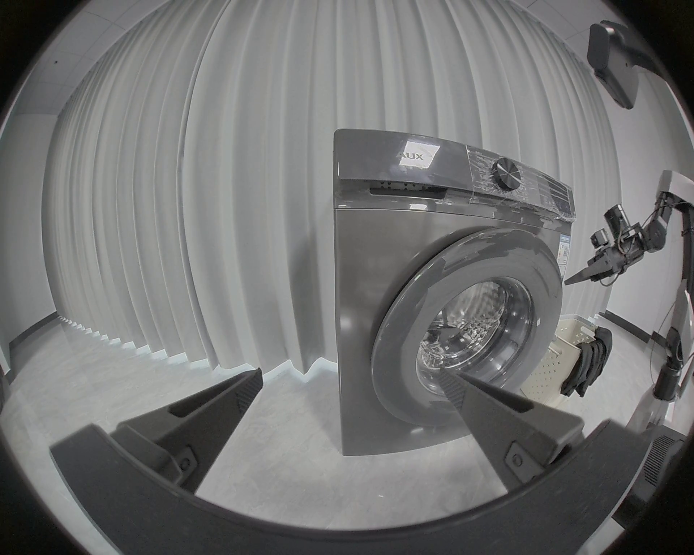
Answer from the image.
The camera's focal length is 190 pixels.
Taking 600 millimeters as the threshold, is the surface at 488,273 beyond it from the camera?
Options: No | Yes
No
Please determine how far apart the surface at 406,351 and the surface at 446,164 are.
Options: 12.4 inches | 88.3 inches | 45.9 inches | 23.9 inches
12.4 inches
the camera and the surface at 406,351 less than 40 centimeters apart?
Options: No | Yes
Yes
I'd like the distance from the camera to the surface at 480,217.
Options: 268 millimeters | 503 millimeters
268 millimeters
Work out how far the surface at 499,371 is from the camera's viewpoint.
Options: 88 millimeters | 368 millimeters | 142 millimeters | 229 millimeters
368 millimeters
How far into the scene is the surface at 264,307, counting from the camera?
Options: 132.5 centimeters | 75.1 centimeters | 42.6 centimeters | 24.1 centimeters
75.1 centimeters
